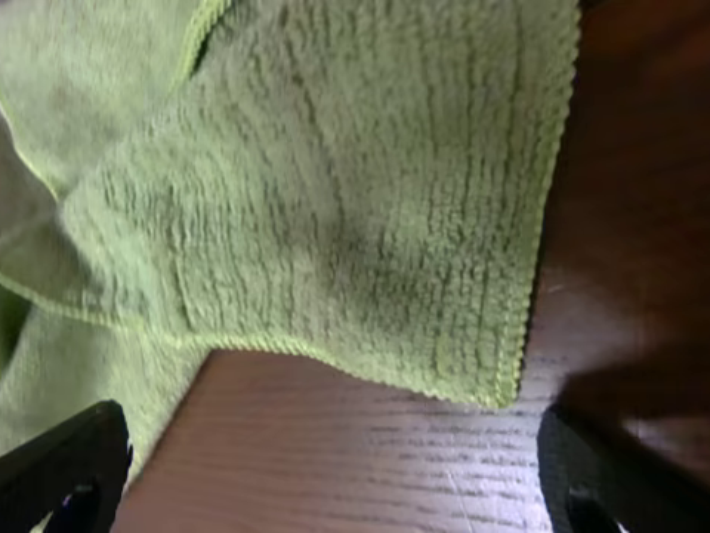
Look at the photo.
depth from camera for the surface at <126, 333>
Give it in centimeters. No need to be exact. Approximately 17 cm.
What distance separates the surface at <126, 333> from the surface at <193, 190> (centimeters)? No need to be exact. Approximately 8 cm.
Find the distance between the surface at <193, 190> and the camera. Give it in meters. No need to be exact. Approximately 0.12 m.
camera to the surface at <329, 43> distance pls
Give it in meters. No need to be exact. Approximately 0.09 m.
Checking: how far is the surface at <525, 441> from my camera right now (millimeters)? Approximately 102 mm.
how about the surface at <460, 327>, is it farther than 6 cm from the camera Yes.
